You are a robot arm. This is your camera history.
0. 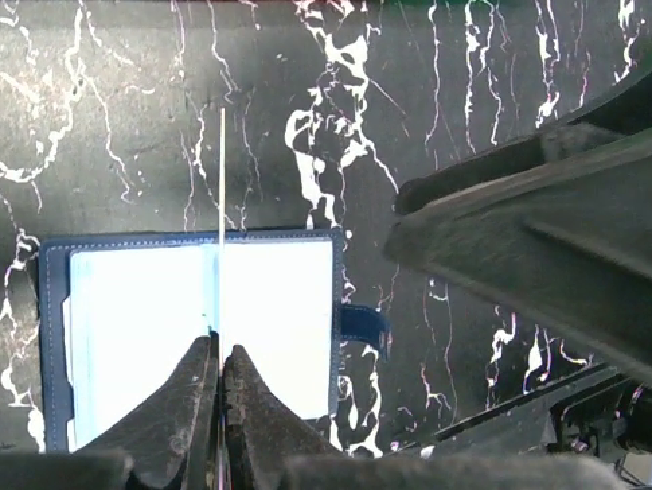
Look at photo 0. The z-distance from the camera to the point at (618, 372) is 20.2 inches.
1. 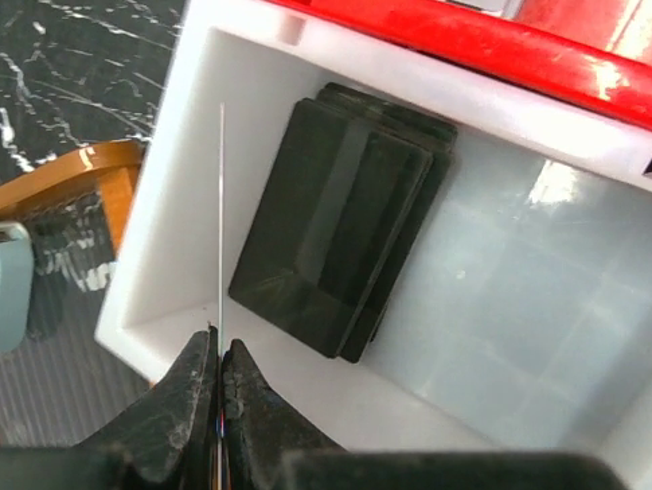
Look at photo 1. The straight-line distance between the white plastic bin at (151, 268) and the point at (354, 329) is 3.2 inches.
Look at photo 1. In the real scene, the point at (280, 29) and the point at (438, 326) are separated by 4.8 inches, point to point.
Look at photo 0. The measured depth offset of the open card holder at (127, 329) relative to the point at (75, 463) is 8.8 inches.
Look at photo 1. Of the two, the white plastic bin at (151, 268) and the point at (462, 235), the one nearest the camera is the white plastic bin at (151, 268).
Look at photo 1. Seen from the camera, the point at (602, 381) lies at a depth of 8.0 inches.
